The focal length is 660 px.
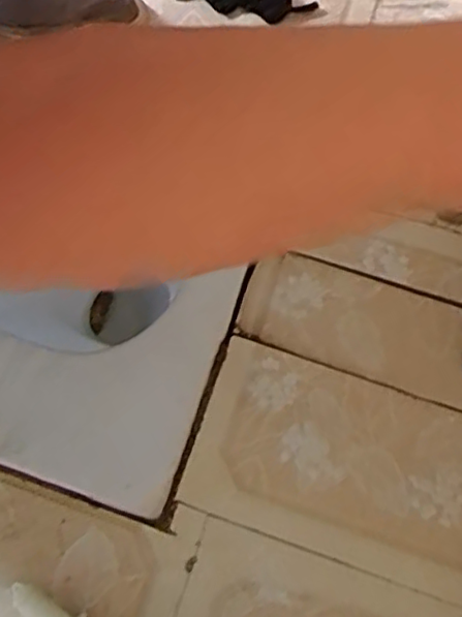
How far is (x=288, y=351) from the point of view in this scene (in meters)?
0.582

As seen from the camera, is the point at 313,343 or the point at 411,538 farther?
the point at 313,343

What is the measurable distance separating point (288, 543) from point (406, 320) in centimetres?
22.3

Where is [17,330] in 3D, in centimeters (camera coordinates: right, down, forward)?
(-19.2, 2.0, 58.8)

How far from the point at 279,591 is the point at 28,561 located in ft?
0.620

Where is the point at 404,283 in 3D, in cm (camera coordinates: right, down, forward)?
(15.9, -2.3, 61.7)

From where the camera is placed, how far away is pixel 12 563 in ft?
1.600

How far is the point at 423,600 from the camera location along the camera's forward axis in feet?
1.662

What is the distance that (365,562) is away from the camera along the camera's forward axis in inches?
20.25

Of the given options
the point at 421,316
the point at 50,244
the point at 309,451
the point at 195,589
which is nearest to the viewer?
the point at 50,244

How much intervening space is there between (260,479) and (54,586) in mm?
176

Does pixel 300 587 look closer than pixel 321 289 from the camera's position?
Yes

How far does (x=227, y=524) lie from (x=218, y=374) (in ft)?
0.402

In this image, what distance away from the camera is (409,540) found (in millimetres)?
525

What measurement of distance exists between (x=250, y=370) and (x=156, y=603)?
0.198 m

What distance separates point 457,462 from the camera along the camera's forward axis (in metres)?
0.555

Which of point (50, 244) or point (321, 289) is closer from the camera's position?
point (50, 244)

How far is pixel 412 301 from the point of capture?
2.005 feet

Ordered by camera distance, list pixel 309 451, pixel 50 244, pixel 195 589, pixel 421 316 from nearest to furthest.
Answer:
pixel 50 244, pixel 195 589, pixel 309 451, pixel 421 316

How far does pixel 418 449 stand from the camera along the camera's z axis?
558 mm

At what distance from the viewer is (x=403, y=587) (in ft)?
1.672

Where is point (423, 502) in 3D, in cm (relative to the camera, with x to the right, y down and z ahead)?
(15.3, 15.5, 53.8)

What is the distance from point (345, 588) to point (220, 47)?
0.427 metres
